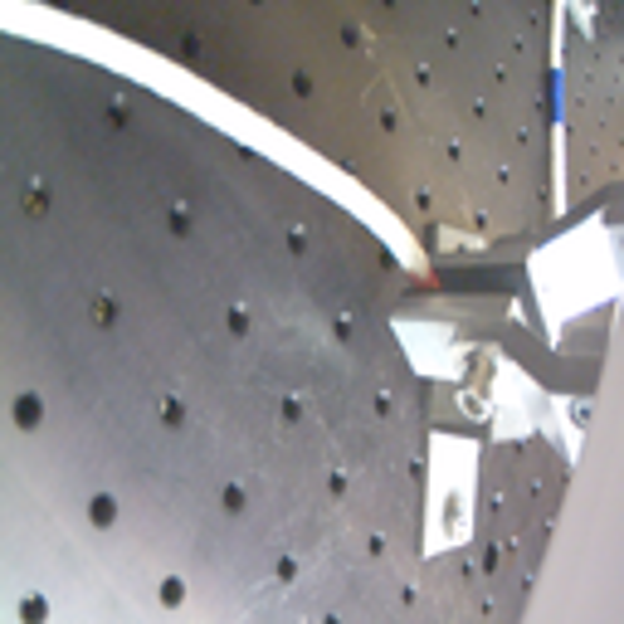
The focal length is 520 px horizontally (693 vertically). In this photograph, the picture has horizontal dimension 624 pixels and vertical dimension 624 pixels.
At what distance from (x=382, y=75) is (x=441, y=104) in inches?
1.17

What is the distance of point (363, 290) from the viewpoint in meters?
0.154

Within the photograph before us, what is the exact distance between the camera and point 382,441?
159mm

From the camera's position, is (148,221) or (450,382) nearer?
(148,221)

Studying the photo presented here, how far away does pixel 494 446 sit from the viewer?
0.197 metres

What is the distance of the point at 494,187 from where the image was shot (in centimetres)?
19.8

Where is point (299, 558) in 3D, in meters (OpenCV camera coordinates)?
(-0.002, 0.051, 0.140)

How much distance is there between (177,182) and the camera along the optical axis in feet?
0.393

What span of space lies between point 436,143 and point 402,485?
3.51 inches

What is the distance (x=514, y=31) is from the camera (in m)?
0.213

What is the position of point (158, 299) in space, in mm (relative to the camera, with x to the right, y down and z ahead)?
(-35, -3, 117)

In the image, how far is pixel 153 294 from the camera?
0.116 metres

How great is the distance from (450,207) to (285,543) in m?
0.105

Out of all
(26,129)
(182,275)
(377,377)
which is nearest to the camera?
(26,129)

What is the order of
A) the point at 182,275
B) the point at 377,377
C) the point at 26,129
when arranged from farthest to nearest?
the point at 377,377, the point at 182,275, the point at 26,129

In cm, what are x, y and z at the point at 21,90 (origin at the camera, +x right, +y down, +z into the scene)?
(-6.2, -3.7, 9.8)

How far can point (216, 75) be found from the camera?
0.415ft

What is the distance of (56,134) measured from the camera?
10.2 cm

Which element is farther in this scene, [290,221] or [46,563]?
[290,221]

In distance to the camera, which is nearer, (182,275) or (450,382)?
(182,275)

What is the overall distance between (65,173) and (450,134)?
133 millimetres

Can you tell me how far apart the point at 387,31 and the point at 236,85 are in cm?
6.2

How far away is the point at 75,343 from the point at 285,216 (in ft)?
0.197
